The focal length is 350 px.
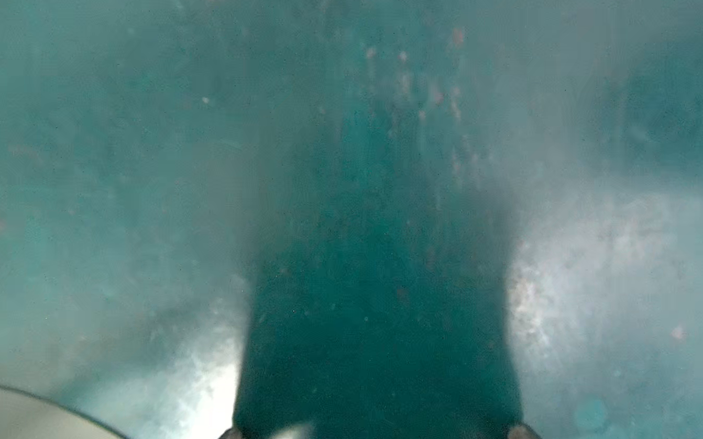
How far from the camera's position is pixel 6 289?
0.087 m

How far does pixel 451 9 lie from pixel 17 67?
0.275 feet

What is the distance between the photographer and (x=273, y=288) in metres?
0.082

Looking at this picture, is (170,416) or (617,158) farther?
(170,416)

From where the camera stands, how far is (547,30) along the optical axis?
0.218 feet

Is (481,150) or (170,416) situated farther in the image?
(170,416)

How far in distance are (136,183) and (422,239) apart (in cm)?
6.2

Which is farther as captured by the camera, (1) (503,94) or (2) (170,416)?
(2) (170,416)

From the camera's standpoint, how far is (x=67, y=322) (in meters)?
0.088

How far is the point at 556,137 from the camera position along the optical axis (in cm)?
7.0

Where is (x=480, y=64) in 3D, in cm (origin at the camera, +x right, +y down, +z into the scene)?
(2.5, -2.8, 6.9)

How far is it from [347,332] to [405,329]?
0.014m

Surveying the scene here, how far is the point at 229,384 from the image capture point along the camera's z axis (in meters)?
0.089

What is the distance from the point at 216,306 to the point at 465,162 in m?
0.064

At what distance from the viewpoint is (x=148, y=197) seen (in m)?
0.079

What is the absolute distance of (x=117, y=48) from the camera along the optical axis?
0.073 m

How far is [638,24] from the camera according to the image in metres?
0.065

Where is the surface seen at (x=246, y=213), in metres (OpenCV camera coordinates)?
(-0.022, -0.001, 0.079)

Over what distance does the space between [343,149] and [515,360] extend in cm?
6.3

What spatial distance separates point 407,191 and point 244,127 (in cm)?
3.5

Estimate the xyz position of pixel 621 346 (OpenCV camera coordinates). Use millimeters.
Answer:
(66, 29, 80)
